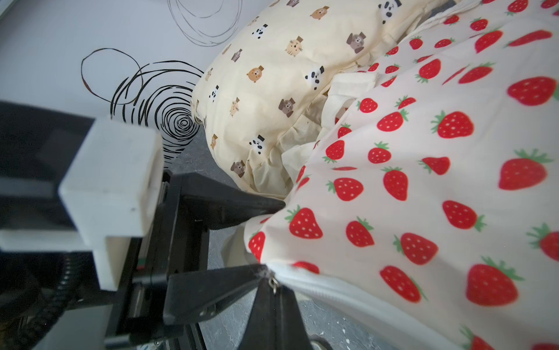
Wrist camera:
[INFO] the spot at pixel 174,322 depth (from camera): 95 millimetres
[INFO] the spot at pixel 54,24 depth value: 386 millimetres
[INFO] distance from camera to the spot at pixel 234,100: 350 millimetres
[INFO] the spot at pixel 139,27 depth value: 459 millimetres
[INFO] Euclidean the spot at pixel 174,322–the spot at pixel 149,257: 34 millimetres
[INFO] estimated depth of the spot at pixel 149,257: 106 millimetres
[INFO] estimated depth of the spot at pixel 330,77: 318 millimetres
